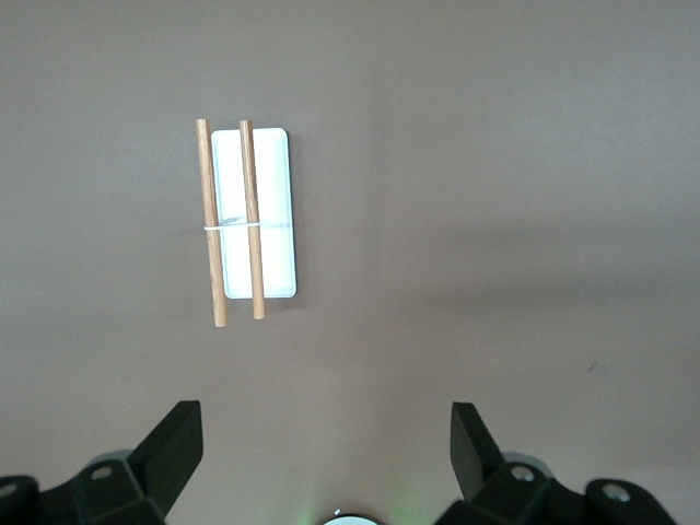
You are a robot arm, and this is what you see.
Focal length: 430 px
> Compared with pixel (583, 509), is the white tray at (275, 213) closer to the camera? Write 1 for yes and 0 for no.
0
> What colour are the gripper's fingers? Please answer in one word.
Black
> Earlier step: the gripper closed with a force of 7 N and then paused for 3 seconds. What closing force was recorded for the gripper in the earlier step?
7 N
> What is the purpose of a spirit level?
A spirit level is used to check whether a surface is horizontal or vertical.
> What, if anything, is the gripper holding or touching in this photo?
The gripper does not appear to be holding or touching anything.
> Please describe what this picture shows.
The picture shows a white rectangular object with rounded corners and two wooden sticks joined by a thin white band, against a plain grey surface, with two black gripper fingers at the lower edge.
